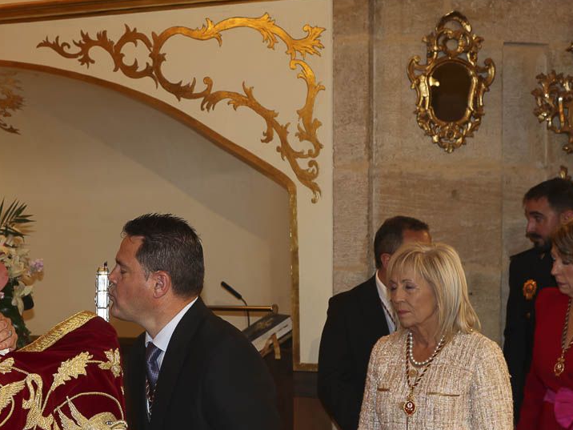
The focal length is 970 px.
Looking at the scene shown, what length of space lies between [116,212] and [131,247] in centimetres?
504

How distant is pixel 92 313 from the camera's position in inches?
108

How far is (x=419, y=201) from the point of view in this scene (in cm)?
559

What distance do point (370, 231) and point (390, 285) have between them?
230cm

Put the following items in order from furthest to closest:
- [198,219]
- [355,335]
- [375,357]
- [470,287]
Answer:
[198,219] > [470,287] > [355,335] > [375,357]

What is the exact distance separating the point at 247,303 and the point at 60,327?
459 cm

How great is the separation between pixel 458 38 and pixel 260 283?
243cm

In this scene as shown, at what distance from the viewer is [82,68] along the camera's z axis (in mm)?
6079

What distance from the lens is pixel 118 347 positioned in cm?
270

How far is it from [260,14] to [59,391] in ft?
12.1

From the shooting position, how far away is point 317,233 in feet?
18.5

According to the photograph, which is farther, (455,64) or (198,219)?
(198,219)

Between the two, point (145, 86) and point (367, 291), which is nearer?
point (367, 291)

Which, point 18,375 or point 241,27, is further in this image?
point 241,27

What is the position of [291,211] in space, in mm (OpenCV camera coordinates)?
(29, -18, 5724)

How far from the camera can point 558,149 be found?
229 inches

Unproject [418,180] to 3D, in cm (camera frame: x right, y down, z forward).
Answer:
(75, -19, 561)

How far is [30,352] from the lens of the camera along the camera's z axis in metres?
2.55

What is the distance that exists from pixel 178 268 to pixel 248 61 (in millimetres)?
3284

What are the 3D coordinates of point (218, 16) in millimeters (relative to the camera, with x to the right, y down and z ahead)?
(-412, -1192, 5853)

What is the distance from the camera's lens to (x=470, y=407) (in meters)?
3.07

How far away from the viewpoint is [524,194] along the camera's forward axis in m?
5.74

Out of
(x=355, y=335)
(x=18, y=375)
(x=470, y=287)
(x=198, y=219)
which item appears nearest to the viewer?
(x=18, y=375)
